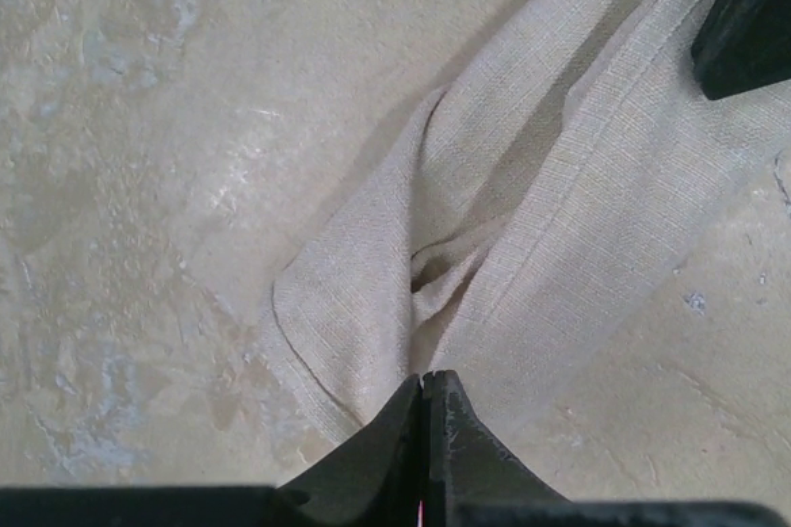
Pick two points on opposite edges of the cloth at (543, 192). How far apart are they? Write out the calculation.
Actual size ≈ 15.3 cm
Edge pixels: (317, 424), (690, 43)
Size in the image = √((690 − 317)² + (424 − 43)²) = 533 px
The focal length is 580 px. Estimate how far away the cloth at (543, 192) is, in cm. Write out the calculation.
Distance = focal length × actual size ÷ size in the image = 580 × 15.3 ÷ 533 = 16.6 cm
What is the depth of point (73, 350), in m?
0.211
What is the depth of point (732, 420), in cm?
20.6
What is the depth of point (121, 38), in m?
0.182
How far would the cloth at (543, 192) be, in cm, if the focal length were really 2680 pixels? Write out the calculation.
Distance = focal length × actual size ÷ size in the image = 2680 × 15.3 ÷ 533 = 76.9 cm
